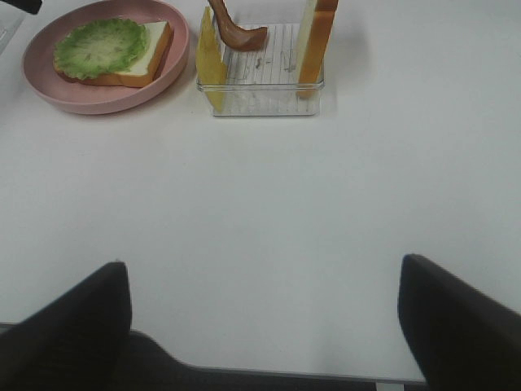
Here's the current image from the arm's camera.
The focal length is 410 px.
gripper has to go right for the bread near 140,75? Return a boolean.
False
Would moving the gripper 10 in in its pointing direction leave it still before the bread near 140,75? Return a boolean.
True
